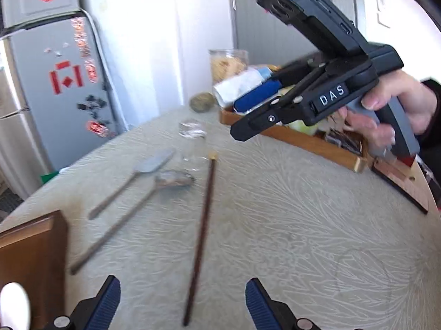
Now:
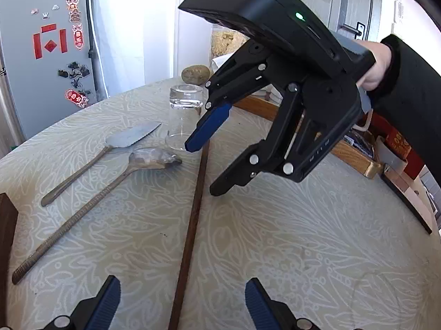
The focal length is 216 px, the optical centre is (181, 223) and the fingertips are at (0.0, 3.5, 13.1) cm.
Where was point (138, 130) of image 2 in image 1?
[159, 157]
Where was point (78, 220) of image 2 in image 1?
[120, 226]
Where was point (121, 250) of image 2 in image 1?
[154, 244]
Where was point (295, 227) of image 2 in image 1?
[283, 218]
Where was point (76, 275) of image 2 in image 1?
[122, 263]
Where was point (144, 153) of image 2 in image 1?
[165, 175]
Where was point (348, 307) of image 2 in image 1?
[333, 276]
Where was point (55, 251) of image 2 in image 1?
[104, 248]
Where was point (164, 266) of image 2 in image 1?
[184, 252]
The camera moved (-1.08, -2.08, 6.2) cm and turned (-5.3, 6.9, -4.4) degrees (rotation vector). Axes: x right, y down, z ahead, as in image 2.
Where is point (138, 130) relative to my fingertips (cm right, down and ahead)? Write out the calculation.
In image 1: (159, 157)
Lens distortion: small
Corrected for the turn = (159, 157) rotated by (5.3, -6.9, 4.4) degrees = (137, 130)
Disparity in x = 137 - 138 = -1 px, too small to triangulate
Depth ≈ 24.2 cm
Right of the camera ≈ -5.2 cm
Down from the camera ≈ -11.4 cm
Offset = (right, down, depth) - fingertips = (-5.2, -11.4, 24.2) - (0.0, 3.5, 13.1) = (-5.2, -14.9, 11.1) cm
Is that point where the fingertips would close? no
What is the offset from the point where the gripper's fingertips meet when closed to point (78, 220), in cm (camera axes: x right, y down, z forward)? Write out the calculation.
In image 1: (120, 226)
Lens distortion: small
Corrected for the turn = (120, 226) rotated by (5.3, -6.9, 4.4) degrees = (91, 200)
Disparity in y = 200 - 220 = -20 px
Pixels from centre = 200 - 223 = -23 px
Depth = (focal length × move down - pixels from centre × move ahead) / disparity = (216 × (-2.08) - (-23) × 6.2) / (-20) = (-449.28 - (-142.6)) / (-20) = -306.68 / (-20) = 15.3 cm
Right of the camera ≈ -7.9 cm
Down from the camera ≈ -0.2 cm
Offset = (right, down, depth) - fingertips = (-7.9, -0.2, 15.3) - (0.0, 3.5, 13.1) = (-7.9, -3.7, 2.2) cm
Is that point where the fingertips would close? no
